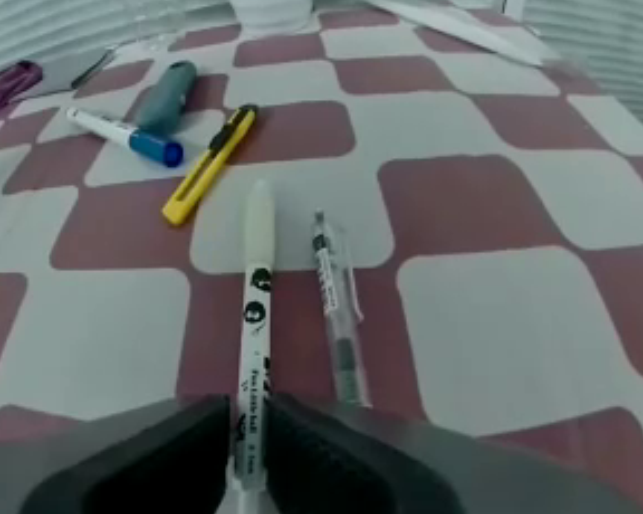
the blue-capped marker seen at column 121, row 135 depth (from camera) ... 19 centimetres
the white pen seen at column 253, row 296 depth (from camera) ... 13 centimetres
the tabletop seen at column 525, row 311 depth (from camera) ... 13 centimetres
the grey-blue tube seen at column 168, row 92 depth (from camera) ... 21 centimetres
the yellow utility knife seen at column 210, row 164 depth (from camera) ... 18 centimetres
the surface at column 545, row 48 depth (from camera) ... 28 centimetres
